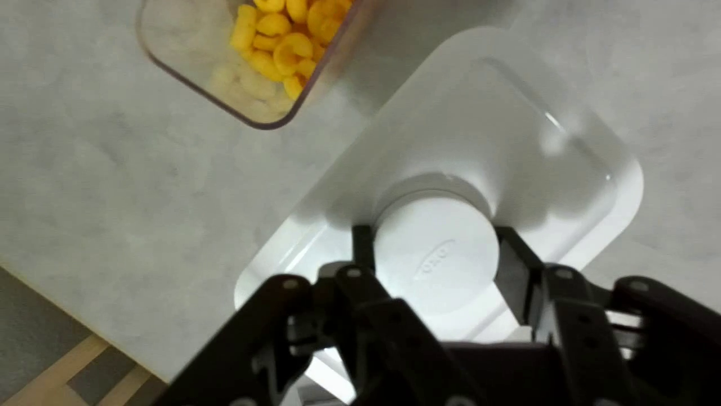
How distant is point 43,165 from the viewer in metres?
0.43

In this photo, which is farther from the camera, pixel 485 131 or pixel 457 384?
pixel 485 131

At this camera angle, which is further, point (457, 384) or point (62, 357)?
point (62, 357)

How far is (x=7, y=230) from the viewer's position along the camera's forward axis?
18.22 inches

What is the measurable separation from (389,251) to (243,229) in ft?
1.00

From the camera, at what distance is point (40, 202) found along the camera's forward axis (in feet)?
1.47

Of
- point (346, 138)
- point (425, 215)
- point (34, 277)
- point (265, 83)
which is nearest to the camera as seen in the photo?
point (425, 215)

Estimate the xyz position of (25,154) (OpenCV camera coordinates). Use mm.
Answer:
(-350, -53, 431)

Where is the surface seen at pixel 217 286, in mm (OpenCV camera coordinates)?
(-160, 89, 457)

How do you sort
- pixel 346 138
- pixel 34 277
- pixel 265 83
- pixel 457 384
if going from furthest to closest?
pixel 34 277
pixel 346 138
pixel 265 83
pixel 457 384

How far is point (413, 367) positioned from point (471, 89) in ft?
0.37

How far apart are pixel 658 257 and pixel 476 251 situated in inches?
13.42

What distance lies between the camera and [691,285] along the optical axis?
40.4 centimetres

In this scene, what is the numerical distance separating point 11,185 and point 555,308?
0.55 meters

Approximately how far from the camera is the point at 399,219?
0.509ft

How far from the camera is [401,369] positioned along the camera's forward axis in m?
0.08

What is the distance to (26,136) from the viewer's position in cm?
42.5

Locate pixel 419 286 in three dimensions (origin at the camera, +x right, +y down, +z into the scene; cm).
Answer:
(2.3, 3.2, 16.6)

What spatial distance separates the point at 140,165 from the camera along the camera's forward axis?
1.383 feet

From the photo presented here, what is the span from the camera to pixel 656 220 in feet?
1.27

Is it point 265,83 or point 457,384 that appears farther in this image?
point 265,83

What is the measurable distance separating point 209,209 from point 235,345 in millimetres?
363

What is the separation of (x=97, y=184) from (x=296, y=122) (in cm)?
22.6
